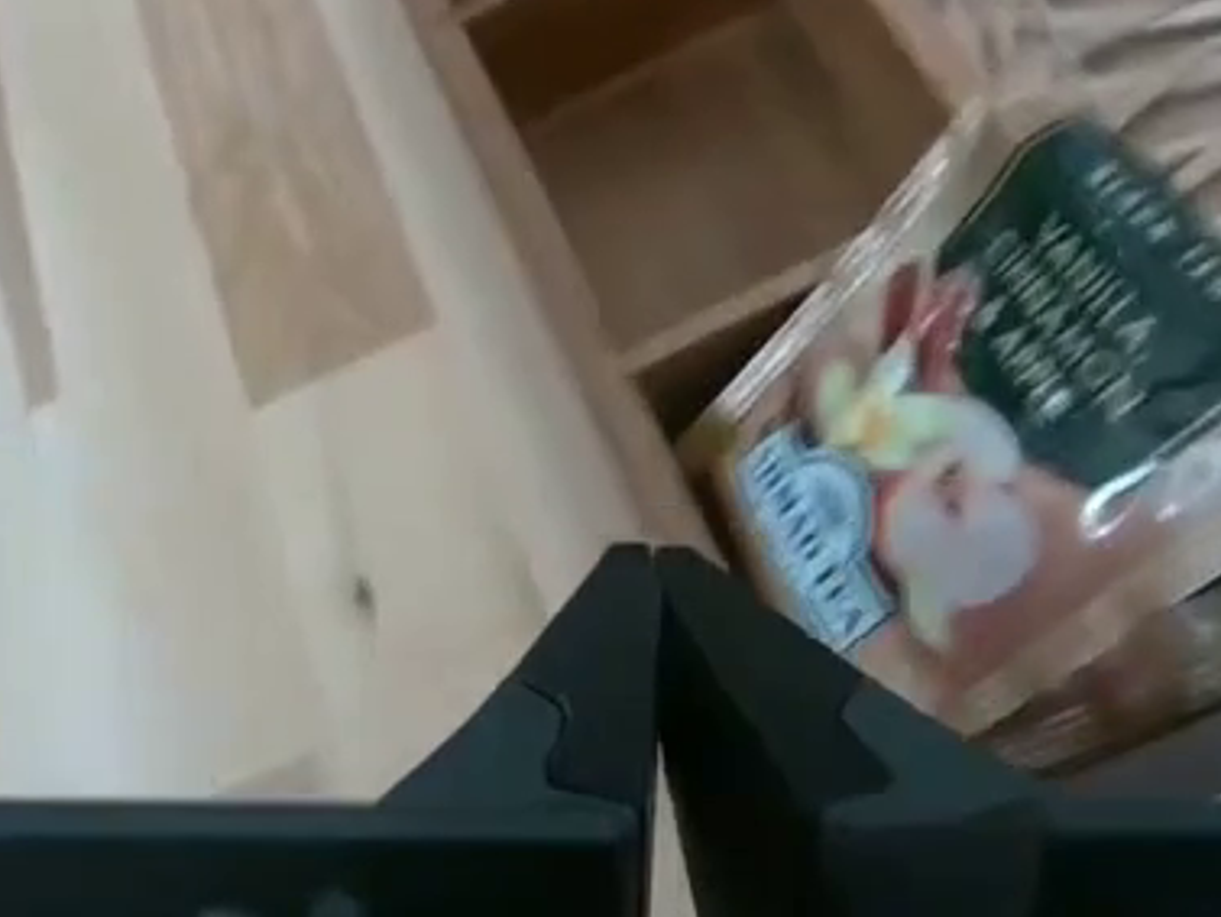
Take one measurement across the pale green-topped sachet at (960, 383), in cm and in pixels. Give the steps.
Physical size ≈ 6.1 cm
Edge pixels: (831, 269), (1193, 588)
Size in pixels = √((1193 − 831)² + (588 − 269)²) = 482 px
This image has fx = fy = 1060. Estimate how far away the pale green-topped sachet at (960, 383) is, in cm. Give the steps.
Distance from the camera = focal length × physical size ÷ size in pixels = 1060 × 6.1 ÷ 482 = 13.4 cm
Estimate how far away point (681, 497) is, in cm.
15.2
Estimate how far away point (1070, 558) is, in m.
0.120
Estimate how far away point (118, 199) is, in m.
0.260
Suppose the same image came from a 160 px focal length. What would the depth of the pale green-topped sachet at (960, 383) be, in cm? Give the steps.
Distance from the camera = focal length × physical size ÷ size in pixels = 160 × 6.1 ÷ 482 = 2.0 cm
